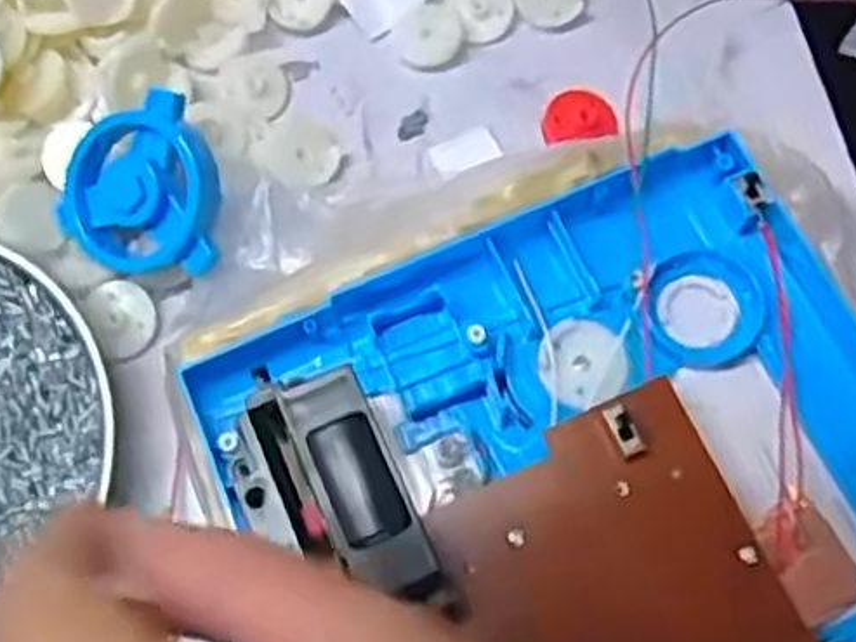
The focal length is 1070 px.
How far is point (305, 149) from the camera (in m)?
0.341
